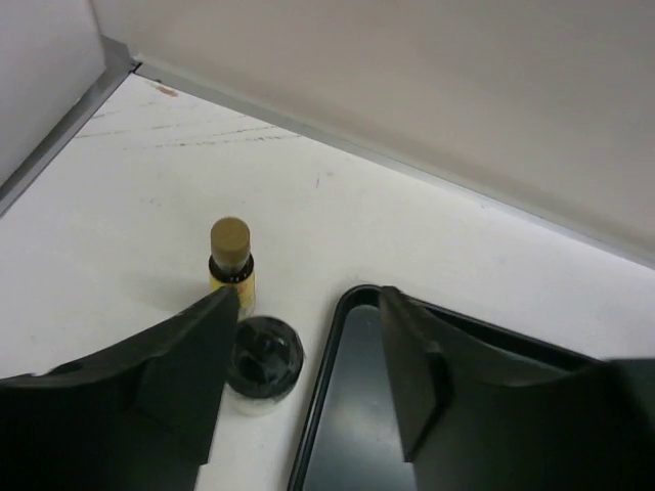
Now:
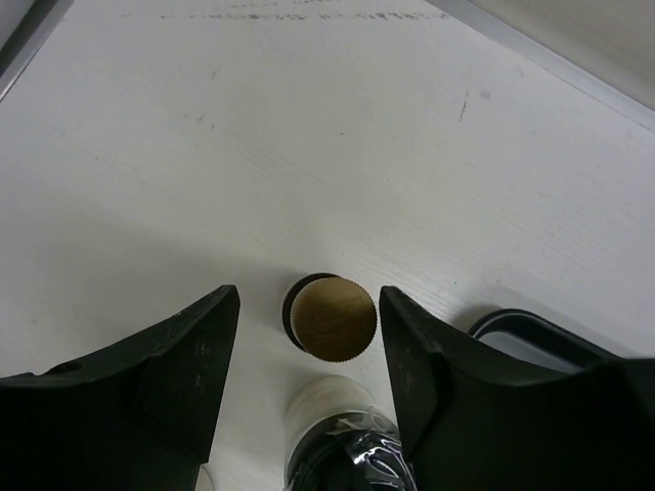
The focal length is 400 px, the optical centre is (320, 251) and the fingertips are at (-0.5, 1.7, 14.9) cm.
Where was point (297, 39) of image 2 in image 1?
[210, 154]
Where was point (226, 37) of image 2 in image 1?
[166, 156]
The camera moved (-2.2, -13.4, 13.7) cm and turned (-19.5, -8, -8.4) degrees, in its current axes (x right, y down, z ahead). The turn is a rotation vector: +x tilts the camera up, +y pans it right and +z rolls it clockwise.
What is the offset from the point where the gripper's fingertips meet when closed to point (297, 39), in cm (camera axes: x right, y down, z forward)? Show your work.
Same point in image 1: (210, 154)
Lens distortion: small
Corrected for the turn = (210, 154) rotated by (19.5, 8, 8.4) degrees = (284, -18)
Shift in y = -18 − 39 = -57 px
Pixels from centre = -18 − 251 = -269 px
Depth = (focal length × move down − pixels from centre × move ahead) / shift = (400 × (-13.4) − (-269) × 13.7) / (-57) = (-5360 − (-3685.3)) / (-57) = -1674.7 / (-57) = 29.4 cm
Right of the camera ≈ -1.7 cm
Down from the camera ≈ -15.8 cm
From the fingertips = (right, down, depth) − fingertips = (-1.7, -15.8, 29.4) − (-0.5, 1.7, 14.9) = (-1.2, -17.5, 14.5) cm
Between the fingers? no
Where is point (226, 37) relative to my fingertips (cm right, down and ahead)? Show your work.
Same point in image 1: (166, 156)
Lens distortion: small
Corrected for the turn = (166, 156) rotated by (19.5, 8, 8.4) degrees = (236, -20)
Shift in y = -20 − 37 = -57 px
Pixels from centre = -20 − 251 = -271 px
Depth = (focal length × move down − pixels from centre × move ahead) / shift = (400 × (-13.4) − (-271) × 13.7) / (-57) = (-5360 − (-3712.7)) / (-57) = -1647.3 / (-57) = 28.9 cm
Right of the camera = (x − centre x) × depth / focal length = (226 − 320) × 28.9 / 400 = -6.8 cm
Down from the camera = (y − centre y) × depth / focal length = (37 − 251) × 28.9 / 400 = -15.5 cm
From the fingertips = (right, down, depth) − fingertips = (-6.8, -15.5, 28.9) − (-0.5, 1.7, 14.9) = (-6.3, -17.2, 14.0) cm
Between the fingers? no
